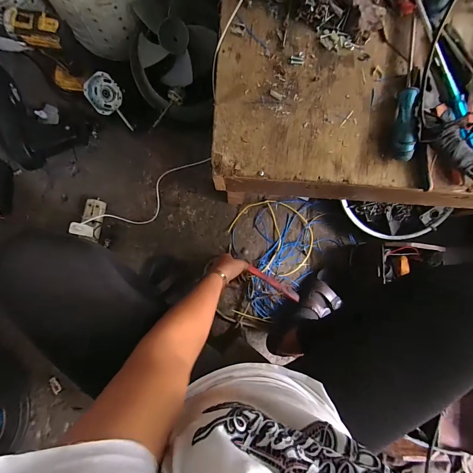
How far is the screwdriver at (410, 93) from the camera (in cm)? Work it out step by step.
Edges: (412, 19), (406, 162)
Physical size parallel to the image plane ≈ 22.3 cm
Size in the image = √((412 − 406)² + (162 − 19)²) = 143 px
Focal length ≈ 280 px
Depth = focal length × physical size / size in the image = 280 × 22.3 / 143 = 43.7 cm
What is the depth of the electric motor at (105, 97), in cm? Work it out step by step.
Edges: (90, 76), (132, 131)
Physical size parallel to the image plane ≈ 17.5 cm
Size in the image = √((132 − 90)² + (131 − 76)²) = 69 px
Depth = focal length × physical size / size in the image = 280 × 17.5 / 69 = 71.0 cm
